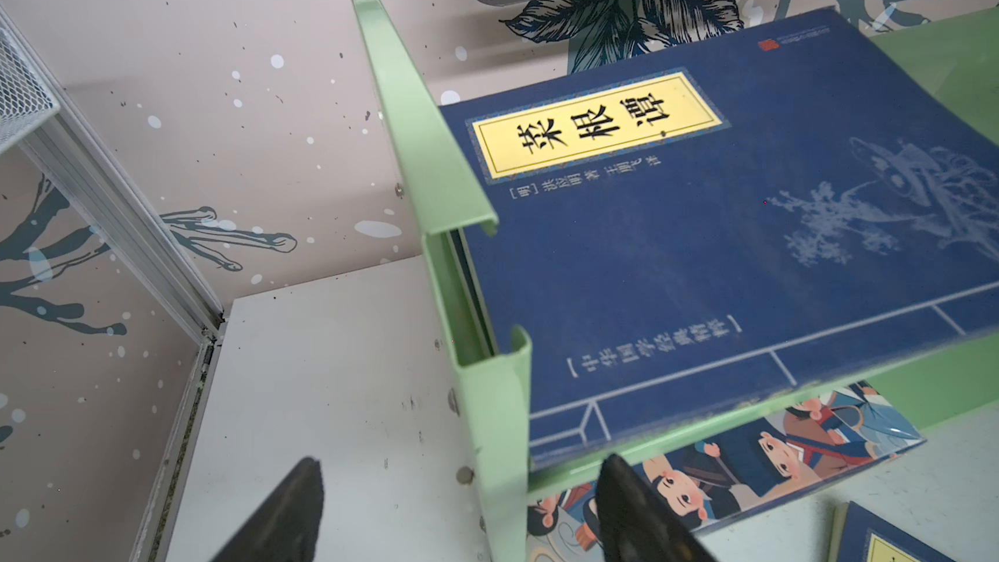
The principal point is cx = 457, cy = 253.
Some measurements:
If the gripper's fingertips are the origin and the axes are the camera's (x right, y down, z forward), what are the yellow label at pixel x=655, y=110's coordinates in meters? Answer: (0.079, -0.102, 0.062)
